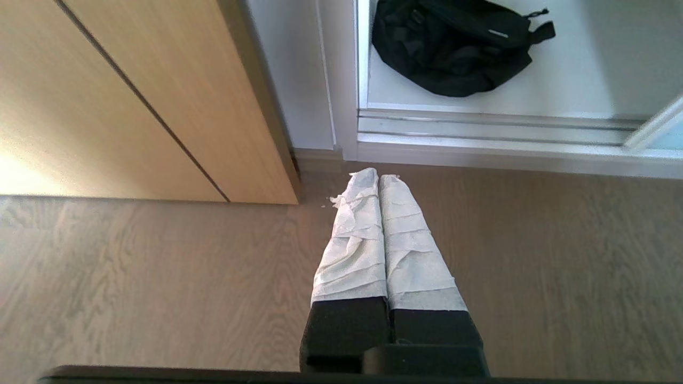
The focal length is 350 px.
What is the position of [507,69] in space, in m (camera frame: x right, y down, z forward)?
(0.359, -0.280, 0.748)

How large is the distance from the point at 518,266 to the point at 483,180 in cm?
20.6

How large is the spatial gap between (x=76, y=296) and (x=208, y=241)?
29.4 centimetres

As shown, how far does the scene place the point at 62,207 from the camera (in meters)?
0.797

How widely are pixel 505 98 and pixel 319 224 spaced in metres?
0.514

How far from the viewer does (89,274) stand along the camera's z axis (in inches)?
28.97

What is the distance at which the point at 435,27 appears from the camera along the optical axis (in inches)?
30.95

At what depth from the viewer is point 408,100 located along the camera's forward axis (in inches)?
31.77

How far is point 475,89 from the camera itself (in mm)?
741

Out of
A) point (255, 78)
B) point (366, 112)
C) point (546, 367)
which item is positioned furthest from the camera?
point (366, 112)

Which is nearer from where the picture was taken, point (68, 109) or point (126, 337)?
point (68, 109)

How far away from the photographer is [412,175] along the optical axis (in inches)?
31.75

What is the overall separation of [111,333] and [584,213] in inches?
40.19

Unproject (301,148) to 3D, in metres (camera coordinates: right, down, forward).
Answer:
(-0.089, -0.109, 0.765)

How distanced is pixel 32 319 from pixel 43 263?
116 mm

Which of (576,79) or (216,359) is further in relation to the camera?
(576,79)

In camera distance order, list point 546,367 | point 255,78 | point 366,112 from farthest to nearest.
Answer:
point 366,112, point 546,367, point 255,78

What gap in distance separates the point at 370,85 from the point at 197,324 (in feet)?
2.110

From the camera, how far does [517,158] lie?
0.773 metres

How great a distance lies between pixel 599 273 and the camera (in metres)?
0.699

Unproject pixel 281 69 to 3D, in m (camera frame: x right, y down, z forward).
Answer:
(-0.096, -0.203, 0.547)

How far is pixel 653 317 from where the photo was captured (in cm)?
66.1
